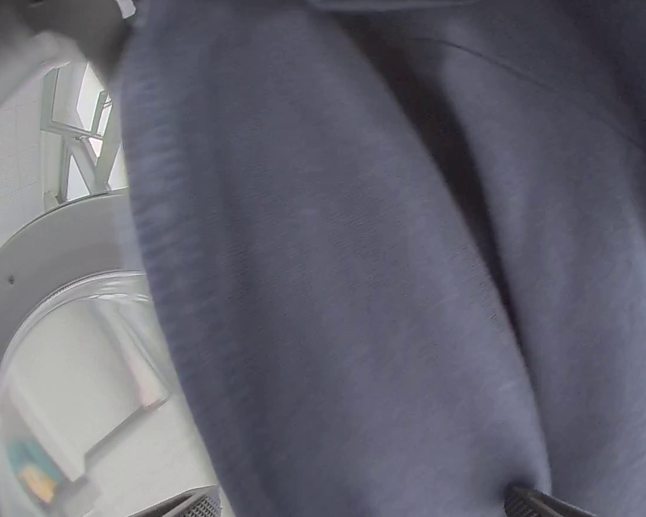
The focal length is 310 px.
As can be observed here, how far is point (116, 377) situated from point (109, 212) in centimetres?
14.6

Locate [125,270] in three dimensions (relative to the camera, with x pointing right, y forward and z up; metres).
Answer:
(-0.178, 0.256, -0.003)

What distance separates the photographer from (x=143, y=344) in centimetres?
23.4

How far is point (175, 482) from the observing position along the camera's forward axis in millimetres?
215

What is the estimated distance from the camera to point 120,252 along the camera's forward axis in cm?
25.6

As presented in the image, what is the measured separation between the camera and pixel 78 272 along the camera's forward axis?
0.240 meters

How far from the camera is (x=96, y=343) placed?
225 millimetres

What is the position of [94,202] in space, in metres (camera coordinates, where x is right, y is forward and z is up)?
(-0.208, 0.254, 0.061)

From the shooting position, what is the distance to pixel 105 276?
24.8 centimetres

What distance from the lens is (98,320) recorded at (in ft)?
0.753

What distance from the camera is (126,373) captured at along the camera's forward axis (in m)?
0.227

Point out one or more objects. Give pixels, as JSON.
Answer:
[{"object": "blue garment", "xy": [401, 295]}]
